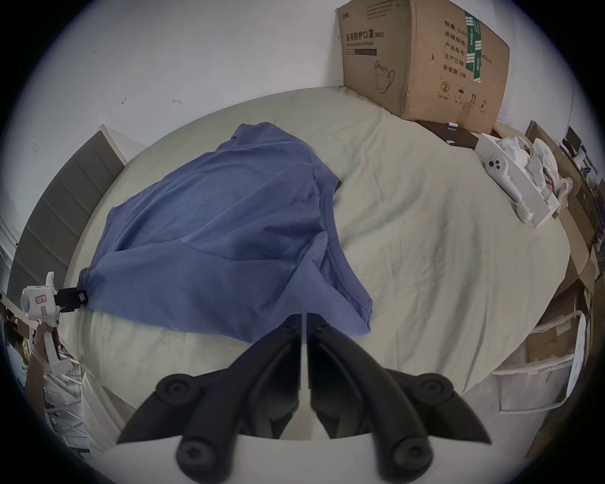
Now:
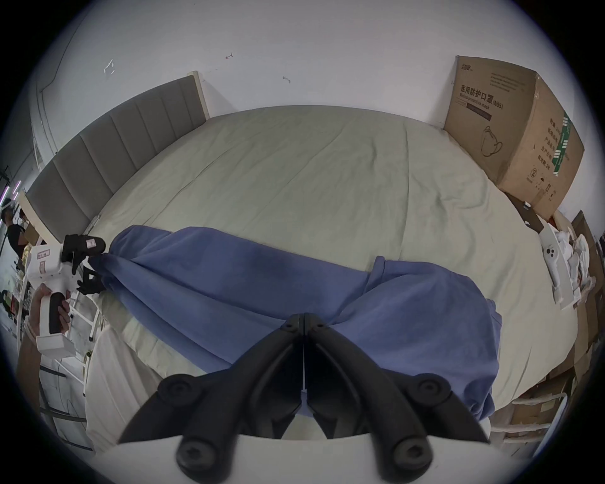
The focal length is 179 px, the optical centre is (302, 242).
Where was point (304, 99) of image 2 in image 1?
[199, 112]
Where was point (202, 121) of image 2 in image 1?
[120, 168]
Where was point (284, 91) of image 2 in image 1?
[179, 112]
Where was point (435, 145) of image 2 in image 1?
[319, 104]
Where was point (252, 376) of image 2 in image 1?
on the gripper
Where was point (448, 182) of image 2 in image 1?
[317, 136]
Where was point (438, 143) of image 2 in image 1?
[326, 101]
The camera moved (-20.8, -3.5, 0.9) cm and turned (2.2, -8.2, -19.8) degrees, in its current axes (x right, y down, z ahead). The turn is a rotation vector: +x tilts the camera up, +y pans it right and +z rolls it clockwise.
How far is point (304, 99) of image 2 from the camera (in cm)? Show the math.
Same point in image 1: (199, 112)
Lens distortion: too large to triangulate
Estimated depth ≈ 79.9 cm
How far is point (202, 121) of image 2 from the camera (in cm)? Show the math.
Same point in image 1: (120, 168)
Lens distortion: too large to triangulate
Estimated depth ≈ 87.3 cm
